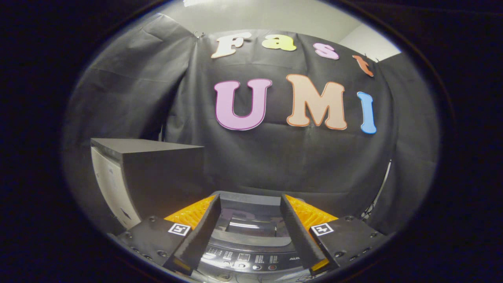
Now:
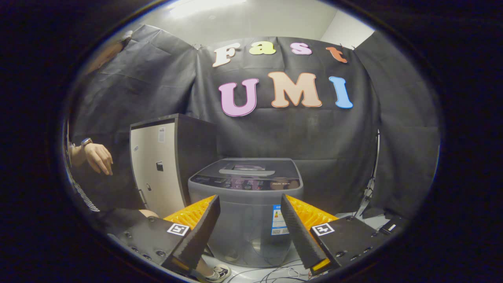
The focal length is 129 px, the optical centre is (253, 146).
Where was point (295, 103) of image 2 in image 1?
[318, 122]
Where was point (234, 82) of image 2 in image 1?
[237, 81]
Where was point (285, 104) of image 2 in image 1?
[305, 122]
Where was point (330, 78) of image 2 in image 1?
[358, 94]
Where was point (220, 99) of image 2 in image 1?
[214, 102]
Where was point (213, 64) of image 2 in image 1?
[213, 55]
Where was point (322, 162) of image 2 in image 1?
[332, 196]
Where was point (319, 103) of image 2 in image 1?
[344, 126]
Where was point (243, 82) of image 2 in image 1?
[249, 83]
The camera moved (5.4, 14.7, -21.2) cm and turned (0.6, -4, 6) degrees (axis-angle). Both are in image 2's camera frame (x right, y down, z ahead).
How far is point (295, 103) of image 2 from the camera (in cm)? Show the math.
Match in image 1: (318, 122)
Lens distortion: too large to triangulate
Depth ≈ 72.2 cm
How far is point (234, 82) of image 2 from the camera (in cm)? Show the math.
Match in image 1: (237, 81)
Lens distortion: too large to triangulate
Depth ≈ 78.6 cm
